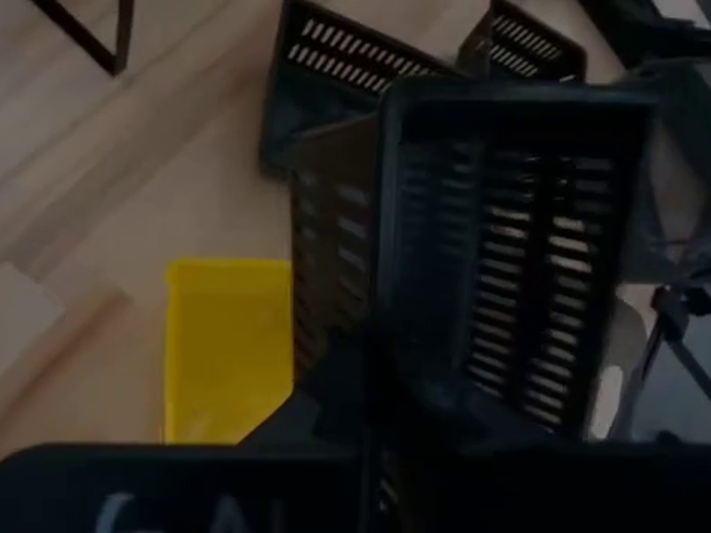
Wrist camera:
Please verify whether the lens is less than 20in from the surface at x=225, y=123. Yes
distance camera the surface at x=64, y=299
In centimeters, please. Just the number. 26.3
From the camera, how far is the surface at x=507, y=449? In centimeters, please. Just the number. 5.8
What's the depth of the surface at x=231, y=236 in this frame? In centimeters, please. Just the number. 31.3
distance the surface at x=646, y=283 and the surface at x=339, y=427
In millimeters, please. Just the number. 509
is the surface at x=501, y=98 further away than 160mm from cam No
